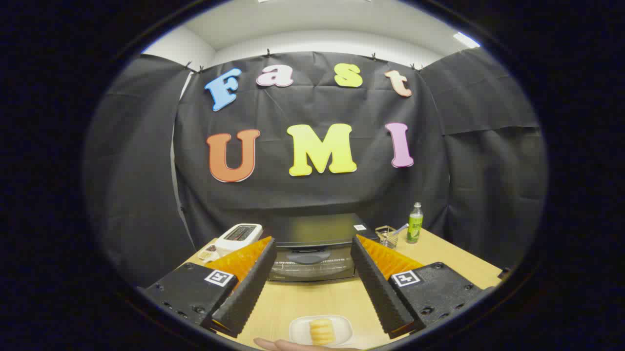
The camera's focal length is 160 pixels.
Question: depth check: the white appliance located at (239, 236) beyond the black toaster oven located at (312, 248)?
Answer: Yes

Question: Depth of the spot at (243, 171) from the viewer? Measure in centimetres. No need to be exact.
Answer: 73 cm, roughly.

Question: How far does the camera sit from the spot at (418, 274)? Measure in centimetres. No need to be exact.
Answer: It's about 6 cm away.

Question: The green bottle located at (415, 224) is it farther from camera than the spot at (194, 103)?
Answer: No

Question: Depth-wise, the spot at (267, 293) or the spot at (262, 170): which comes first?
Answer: Looks like the spot at (267, 293).

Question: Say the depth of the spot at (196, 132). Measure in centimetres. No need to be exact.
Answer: Its depth is about 70 cm.

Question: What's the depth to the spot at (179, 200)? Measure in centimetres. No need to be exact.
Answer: 68 cm or so.

